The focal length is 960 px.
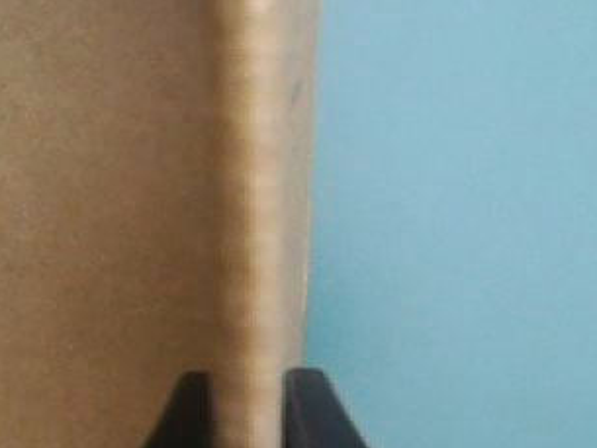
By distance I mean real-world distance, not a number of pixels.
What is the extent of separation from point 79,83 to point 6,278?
0.04 m

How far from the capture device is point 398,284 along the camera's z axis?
253mm

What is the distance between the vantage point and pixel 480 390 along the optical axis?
256mm

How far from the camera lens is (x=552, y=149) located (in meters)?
0.26

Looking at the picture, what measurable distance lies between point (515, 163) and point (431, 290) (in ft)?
0.13

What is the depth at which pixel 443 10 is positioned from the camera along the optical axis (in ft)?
0.83

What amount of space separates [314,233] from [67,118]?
10.0cm

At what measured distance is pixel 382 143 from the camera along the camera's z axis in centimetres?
25.1

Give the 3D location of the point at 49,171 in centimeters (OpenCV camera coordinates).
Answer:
(-4.3, -0.9, 16.6)

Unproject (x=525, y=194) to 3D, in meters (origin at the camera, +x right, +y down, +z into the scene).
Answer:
(0.059, -0.008, 0.256)

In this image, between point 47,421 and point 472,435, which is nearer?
point 47,421

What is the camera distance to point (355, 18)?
0.25 m

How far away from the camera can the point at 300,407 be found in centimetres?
10.7

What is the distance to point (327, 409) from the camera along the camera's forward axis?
0.353ft

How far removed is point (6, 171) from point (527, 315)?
14.6cm

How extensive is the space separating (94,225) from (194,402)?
0.227 feet

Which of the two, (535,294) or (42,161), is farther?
(535,294)

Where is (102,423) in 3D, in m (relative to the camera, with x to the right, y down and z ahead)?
(-0.037, 0.038, 0.184)

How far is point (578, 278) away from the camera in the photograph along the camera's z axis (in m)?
0.26

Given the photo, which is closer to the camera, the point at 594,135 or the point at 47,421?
the point at 47,421
